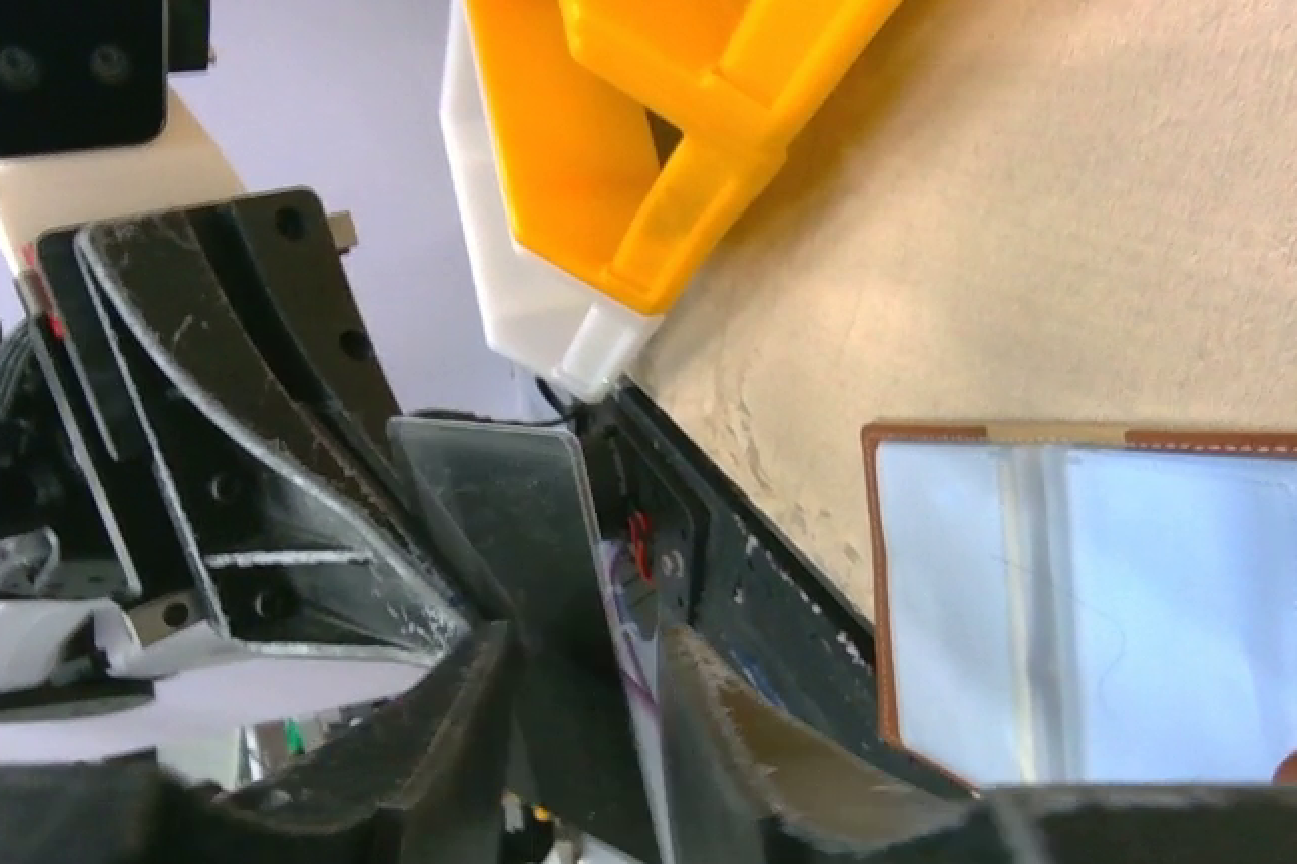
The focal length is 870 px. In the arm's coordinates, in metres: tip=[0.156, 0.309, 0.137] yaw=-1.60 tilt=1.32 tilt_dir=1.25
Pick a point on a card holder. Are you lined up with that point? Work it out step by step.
Card holder: at (1131, 600)
Spot straight below the gripper: (596, 645)
Offset right in the picture ≈ 0.003 m
Offset up in the picture ≈ -0.011 m, ignoring height (the point only appears above the landing spot because of the viewpoint)
Picture right, in the arm's axes = (cos(yaw), sin(yaw)) = (cos(-1.60), sin(-1.60)) = (-0.029, -1.000)
Picture up, in the arm's axes = (-sin(yaw), cos(yaw)) = (1.000, -0.029)
Move = offset right × picture right + offset up × picture up = 0.003 × (-0.029, -1.000) + (-0.011) × (1.000, -0.029) = (-0.011, -0.003) m
Target = tip + move = (0.156, 0.309) + (-0.011, -0.003) = (0.145, 0.306) m
Length of the move = √((-0.011)² + (-0.003)²) = 0.011 m
Lined up (within 0.02 m)? 0.011 < 0.02, so yes
